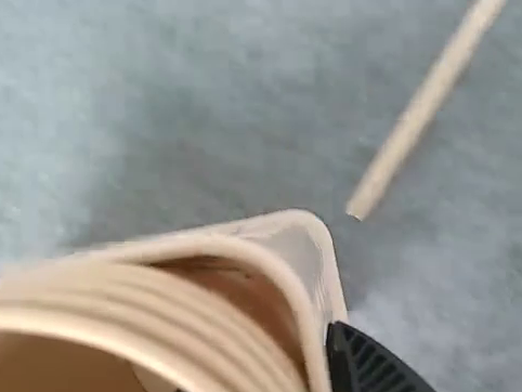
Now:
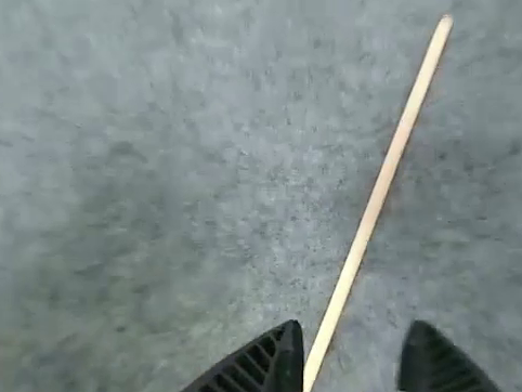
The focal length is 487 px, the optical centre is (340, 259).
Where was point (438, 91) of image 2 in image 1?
out of view
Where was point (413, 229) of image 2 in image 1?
[517, 50]
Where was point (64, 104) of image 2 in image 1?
out of view
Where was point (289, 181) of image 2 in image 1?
out of view
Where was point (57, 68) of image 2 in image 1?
out of view
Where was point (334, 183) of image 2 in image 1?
out of view
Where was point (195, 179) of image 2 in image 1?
out of view
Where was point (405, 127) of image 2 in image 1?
out of view
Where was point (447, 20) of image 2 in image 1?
out of view
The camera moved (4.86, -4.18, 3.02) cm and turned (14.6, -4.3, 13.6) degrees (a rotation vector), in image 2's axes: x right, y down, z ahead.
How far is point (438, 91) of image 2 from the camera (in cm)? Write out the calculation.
Match in image 1: out of view, so can't triangulate
Estimated depth ≈ 21.3 cm
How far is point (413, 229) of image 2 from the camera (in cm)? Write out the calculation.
Match in image 1: (517, 50)
Lens distortion: small
Corrected for the turn = (517, 50) rotated by (-14.6, 4.3, -13.6) degrees = (505, 144)
Disparity in x = 505 - 413 = 92 px
Pixels from centre = 505 - 340 = 165 px
Depth = (focal length · move right - pixels from centre · move ahead) / disparity = (487 · 4.86 - 165 · 3.02) / 92 = (2366.82 - 498.3) / 92 = 1868.52 / 92 = 20.3 cm
